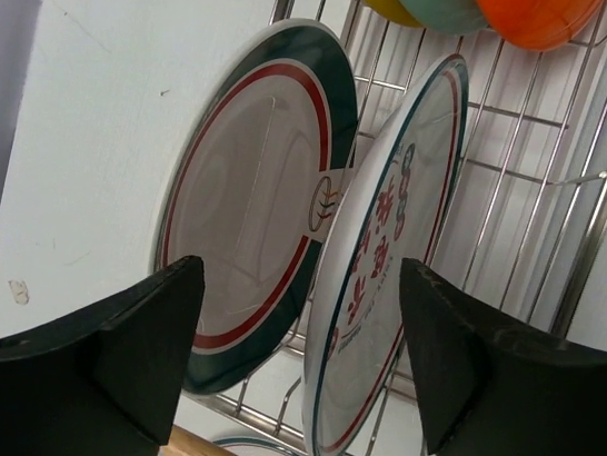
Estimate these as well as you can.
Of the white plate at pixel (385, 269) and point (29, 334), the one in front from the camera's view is point (29, 334).
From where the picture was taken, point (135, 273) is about 42.4 centimetres away.
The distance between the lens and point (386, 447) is 35.3 centimetres.
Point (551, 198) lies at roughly 31.0 centimetres from the camera.
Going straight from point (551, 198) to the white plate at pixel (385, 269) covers 14.9 centimetres.
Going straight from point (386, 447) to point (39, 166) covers 43.1 centimetres.
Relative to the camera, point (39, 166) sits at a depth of 45.6 centimetres.
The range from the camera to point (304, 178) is 27.4 centimetres.
